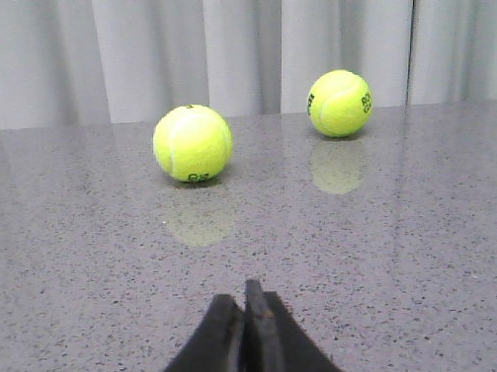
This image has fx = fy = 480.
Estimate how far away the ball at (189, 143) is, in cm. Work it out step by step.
Actual size ≈ 7.1 cm
Edges: (153, 143), (232, 143)
Size in pixels = 232 - 153 = 79 px
Depth = focal length × actual size / size in pixels = 480 × 7.1 / 79 = 43.1 cm
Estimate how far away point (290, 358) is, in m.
0.09
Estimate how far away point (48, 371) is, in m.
0.23
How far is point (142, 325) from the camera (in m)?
0.26
